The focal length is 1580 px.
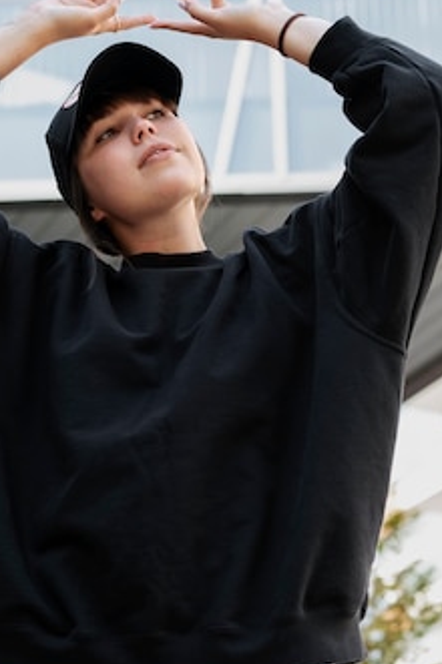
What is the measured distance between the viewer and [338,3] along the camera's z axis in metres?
10.7

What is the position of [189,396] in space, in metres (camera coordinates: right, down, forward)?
(-0.03, 0.06, 1.53)

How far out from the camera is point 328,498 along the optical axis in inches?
58.8

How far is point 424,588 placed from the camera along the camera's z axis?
414 inches

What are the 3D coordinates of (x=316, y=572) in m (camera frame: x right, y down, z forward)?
(0.09, 0.23, 1.49)

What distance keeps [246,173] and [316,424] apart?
8706 mm

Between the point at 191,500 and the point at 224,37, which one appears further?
the point at 224,37

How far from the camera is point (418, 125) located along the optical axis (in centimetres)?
165

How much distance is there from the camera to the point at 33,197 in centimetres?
999

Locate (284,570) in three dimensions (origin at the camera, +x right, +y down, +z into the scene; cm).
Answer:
(6, 22, 146)

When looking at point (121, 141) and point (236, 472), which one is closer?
point (236, 472)

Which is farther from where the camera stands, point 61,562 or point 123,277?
point 123,277

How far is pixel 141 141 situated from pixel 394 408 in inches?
17.7

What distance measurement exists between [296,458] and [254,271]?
9.5 inches

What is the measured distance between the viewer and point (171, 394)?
5.04 ft

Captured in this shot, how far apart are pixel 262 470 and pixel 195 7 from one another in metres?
0.68

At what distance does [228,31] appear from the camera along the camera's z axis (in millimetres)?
1918

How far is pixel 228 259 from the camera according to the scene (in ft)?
5.72

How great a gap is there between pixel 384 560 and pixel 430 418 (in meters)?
32.4

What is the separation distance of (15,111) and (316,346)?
8912 mm

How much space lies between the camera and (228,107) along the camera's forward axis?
1022cm
